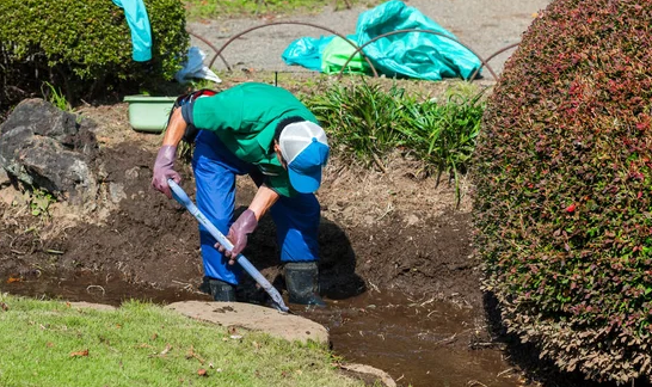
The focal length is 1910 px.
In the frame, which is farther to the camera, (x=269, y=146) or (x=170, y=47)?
(x=170, y=47)

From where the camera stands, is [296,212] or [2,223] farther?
[2,223]

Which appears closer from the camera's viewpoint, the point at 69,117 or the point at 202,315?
the point at 202,315

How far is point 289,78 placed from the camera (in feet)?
61.1

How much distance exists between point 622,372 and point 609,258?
2.51ft

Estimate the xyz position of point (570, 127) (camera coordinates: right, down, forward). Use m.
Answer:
(1.20, -0.32, 9.32)

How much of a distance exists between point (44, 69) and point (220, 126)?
5.67m

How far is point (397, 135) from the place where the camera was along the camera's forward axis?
15.4 m

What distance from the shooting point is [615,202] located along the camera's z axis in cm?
880

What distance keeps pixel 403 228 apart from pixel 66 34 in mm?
3361

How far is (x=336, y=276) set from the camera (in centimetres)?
1438

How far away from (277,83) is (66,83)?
88.5 inches

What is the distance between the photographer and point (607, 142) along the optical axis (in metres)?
9.00

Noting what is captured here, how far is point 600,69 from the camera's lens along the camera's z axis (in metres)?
9.53

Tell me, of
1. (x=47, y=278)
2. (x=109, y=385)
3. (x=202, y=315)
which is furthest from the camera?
(x=47, y=278)

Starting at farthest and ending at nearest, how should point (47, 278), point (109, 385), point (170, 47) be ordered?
point (170, 47), point (47, 278), point (109, 385)

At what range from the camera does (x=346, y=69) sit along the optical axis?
63.7 ft

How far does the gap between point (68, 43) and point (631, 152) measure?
7.92 metres

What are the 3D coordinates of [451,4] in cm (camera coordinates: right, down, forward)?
(204, -306, 3086)

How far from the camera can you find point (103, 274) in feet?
47.4

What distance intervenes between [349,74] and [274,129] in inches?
276

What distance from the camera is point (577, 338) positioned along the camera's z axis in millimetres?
9469

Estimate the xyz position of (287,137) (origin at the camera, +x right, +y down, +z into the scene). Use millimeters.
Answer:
(-227, -325, 11174)
